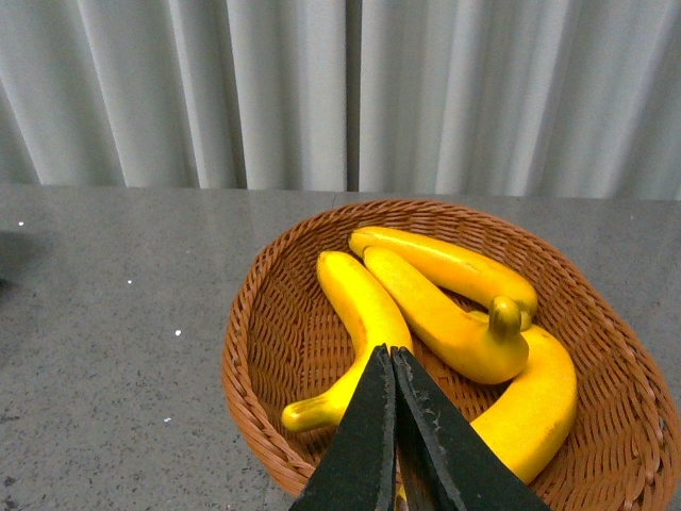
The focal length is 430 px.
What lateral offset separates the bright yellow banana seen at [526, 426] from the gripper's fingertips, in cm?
9.3 cm right
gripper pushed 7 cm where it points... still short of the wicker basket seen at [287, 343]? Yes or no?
Yes
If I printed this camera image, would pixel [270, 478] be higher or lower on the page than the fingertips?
Lower
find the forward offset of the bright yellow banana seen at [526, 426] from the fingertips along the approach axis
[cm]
Roughly 7.9 cm
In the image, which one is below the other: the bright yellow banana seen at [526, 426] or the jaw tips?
The bright yellow banana seen at [526, 426]
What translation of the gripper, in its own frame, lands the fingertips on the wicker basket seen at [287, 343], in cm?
4.9 cm left; 14.7 cm down; 17.3 cm forward
